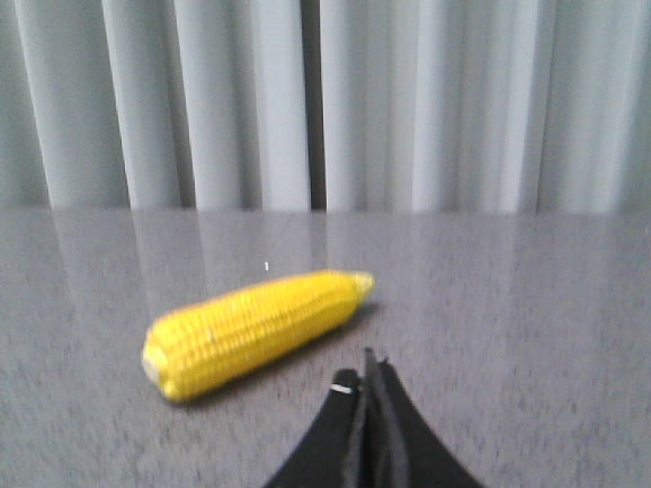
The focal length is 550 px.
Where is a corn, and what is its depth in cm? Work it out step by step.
Position in the image: (253, 329)
Endpoints: (244, 288), (274, 360)
Size in the image = √((274 − 244)² + (360 − 288)²) = 78 px
Actual size ≈ 5.1 cm
Distance = focal length × actual size / size in the image = 550 × 5.1 / 78 = 36.0 cm
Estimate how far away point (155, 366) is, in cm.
31.5
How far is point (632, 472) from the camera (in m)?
0.27
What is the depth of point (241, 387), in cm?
34.5
